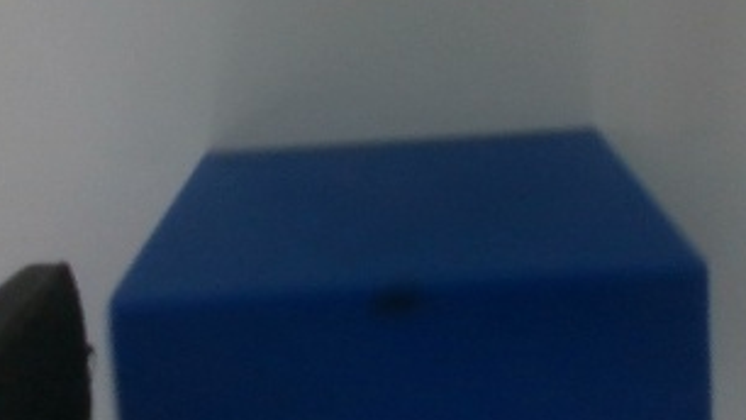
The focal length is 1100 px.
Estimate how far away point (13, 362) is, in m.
0.099
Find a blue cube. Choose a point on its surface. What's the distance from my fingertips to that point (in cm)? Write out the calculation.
Where the fingertips would meet: at (430, 344), depth ≈ 11.9 cm
Blue cube: at (408, 325), depth ≈ 10.6 cm
Ahead = object depth - fingertip depth = 10.6 - 11.9 = -1.3 cm
Right of the fingertips ≈ -0.3 cm
Down from the fingertips ≈ -0.5 cm
Straight-line distance = √(ahead² + right² + down²) = √((-1.3)² + (-0.3)² + (-0.5)²) = 1.4 cm
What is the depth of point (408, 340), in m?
0.106
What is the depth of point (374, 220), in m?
0.124
